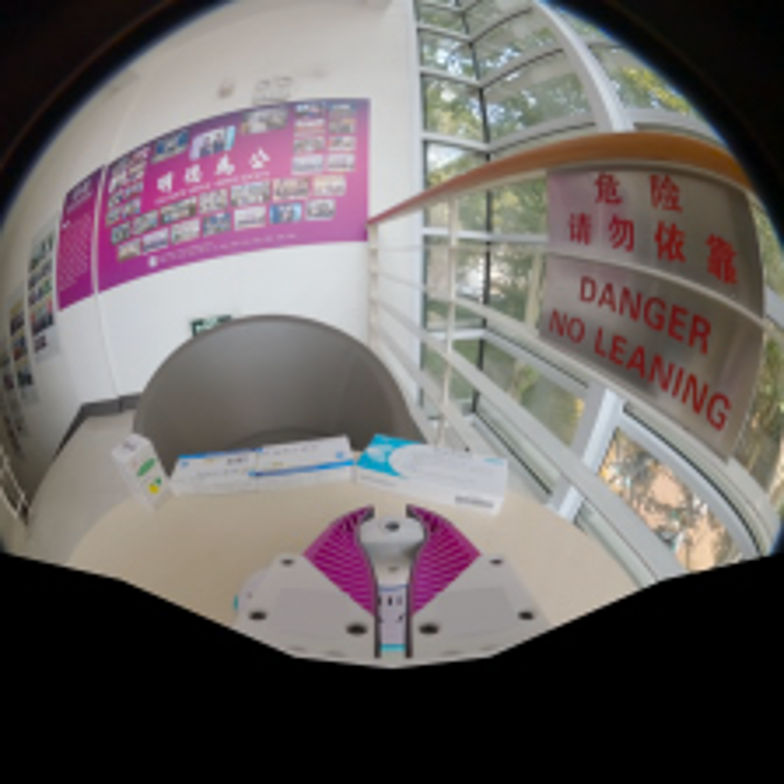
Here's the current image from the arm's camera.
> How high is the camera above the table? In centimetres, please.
It's 23.4 centimeters up.
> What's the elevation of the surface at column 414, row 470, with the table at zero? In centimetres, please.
It's 2.3 centimeters up.
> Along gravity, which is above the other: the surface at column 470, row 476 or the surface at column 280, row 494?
The surface at column 470, row 476 is higher.
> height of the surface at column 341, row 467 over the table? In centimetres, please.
It's 1.8 centimeters up.
